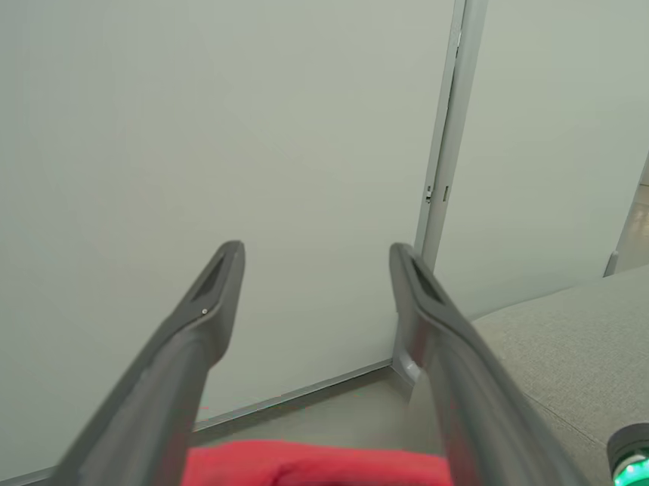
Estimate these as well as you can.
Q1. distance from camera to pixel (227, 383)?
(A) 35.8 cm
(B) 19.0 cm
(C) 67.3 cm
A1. (C)

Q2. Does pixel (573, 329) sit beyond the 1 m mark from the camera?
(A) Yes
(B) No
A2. (B)

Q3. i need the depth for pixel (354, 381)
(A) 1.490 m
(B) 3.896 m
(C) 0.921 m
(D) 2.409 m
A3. (C)

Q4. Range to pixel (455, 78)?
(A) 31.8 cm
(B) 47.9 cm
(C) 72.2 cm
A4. (C)

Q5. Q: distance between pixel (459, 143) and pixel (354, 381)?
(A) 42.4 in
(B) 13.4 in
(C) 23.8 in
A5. (C)

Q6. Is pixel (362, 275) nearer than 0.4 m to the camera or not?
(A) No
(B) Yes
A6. (A)

